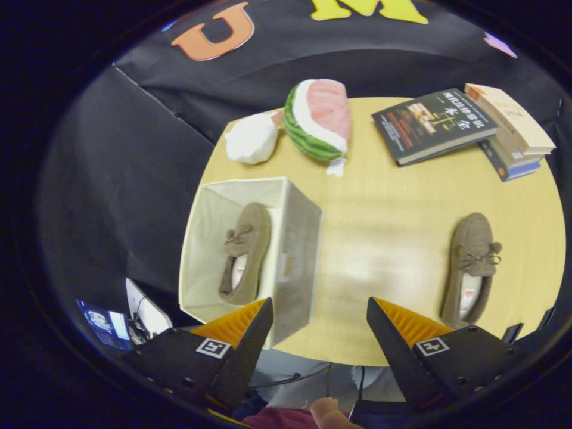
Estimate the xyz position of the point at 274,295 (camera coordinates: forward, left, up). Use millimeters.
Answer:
(210, 18, -110)

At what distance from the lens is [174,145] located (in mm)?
816

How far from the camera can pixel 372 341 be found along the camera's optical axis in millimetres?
257

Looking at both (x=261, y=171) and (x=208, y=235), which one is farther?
(x=261, y=171)

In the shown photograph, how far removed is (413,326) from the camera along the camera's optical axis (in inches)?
2.95

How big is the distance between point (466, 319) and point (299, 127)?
52.4cm

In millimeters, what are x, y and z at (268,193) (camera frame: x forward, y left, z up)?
(325, 31, 40)

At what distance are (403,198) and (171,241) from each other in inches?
43.66

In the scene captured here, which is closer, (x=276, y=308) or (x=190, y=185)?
(x=276, y=308)

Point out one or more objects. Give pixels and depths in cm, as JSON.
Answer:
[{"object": "open pale fabric storage box", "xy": [296, 238], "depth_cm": 27.4}, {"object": "watermelon-slice plush", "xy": [320, 119], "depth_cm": 33.6}, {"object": "light wooden table", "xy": [391, 238], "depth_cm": 31.0}]

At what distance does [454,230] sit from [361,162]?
260 mm

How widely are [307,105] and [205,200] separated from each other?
0.992 ft

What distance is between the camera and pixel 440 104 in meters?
0.248

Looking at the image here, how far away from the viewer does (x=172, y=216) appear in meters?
0.931

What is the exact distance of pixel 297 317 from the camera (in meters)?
0.272

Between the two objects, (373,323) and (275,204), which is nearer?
(373,323)

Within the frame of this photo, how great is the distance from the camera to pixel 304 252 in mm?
301

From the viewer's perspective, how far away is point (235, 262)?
398 millimetres
